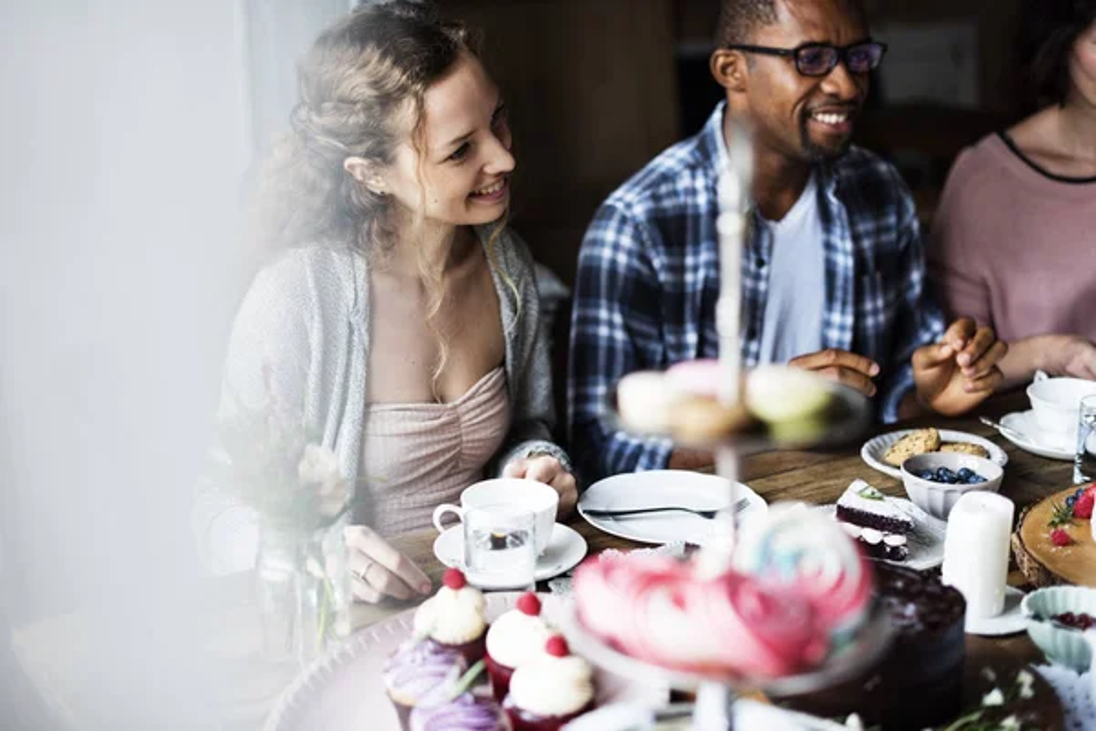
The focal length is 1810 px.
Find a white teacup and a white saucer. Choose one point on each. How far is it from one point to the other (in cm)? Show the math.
White teacup: pixel (508, 499), depth ≈ 166.3 cm
White saucer: pixel (547, 563), depth ≈ 162.6 cm
Difference in the image plane ≈ 6.5 cm
Depth difference = 166.3 - 162.6 = 3.7 cm
Total distance = sqrt(difference in the image plane^2 + depth difference^2) = sqrt(6.5^2 + 3.7^2) = 7.5 cm
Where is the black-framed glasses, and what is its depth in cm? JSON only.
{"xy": [824, 55], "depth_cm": 218.4}
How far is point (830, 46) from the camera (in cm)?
218.1
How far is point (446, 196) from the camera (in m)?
1.88
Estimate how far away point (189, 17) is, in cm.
159.1
